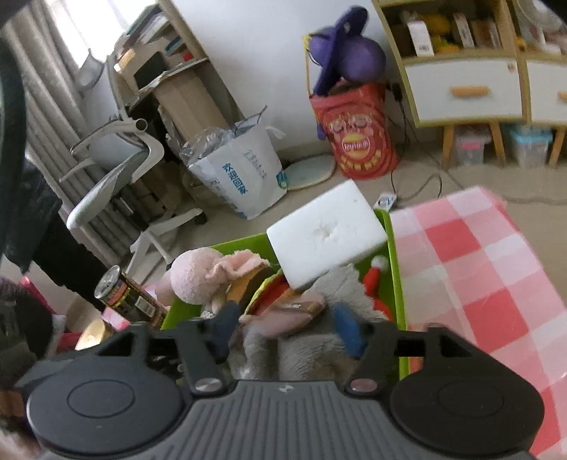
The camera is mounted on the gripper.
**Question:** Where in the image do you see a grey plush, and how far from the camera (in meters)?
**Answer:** column 304, row 350, 0.136 m

